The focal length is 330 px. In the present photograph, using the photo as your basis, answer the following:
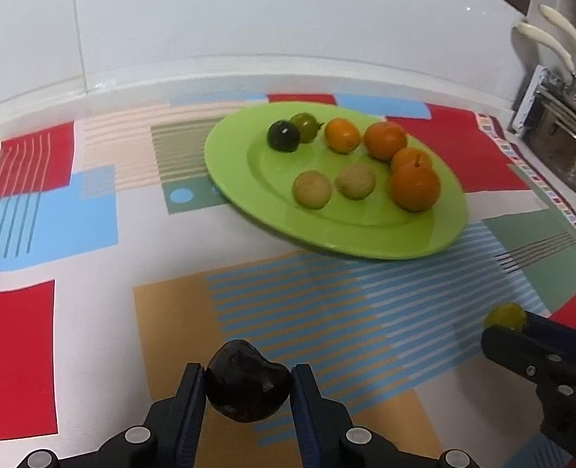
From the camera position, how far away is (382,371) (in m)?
0.156

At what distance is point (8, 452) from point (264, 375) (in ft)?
0.431

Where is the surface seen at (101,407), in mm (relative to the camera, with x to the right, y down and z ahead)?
(-84, 77, 118)

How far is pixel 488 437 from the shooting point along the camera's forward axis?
0.134m

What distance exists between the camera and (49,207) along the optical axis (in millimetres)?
206

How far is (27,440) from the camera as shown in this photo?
0.095 meters

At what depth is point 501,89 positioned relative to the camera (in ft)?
1.622

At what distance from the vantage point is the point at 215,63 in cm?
32.2

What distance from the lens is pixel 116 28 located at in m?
0.249

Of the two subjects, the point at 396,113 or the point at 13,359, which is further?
the point at 396,113

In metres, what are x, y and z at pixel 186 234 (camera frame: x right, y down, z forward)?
(-0.064, -0.001, 0.204)

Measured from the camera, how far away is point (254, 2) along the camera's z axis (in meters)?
0.288

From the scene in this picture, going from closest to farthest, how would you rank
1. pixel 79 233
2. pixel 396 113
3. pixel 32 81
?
pixel 79 233
pixel 32 81
pixel 396 113

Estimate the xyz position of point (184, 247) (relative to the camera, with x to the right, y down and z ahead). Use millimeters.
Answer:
(-62, 8, 196)

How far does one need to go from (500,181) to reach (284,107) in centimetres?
27.4

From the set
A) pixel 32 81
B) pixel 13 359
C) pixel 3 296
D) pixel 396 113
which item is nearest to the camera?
pixel 13 359

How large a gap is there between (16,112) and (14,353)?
0.263 meters

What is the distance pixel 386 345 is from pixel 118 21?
351 millimetres

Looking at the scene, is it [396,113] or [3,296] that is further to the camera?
[396,113]

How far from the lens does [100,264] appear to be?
0.177 metres

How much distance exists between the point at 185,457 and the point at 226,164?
0.201 metres

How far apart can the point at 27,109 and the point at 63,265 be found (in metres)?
0.211

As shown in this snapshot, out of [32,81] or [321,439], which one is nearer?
[321,439]
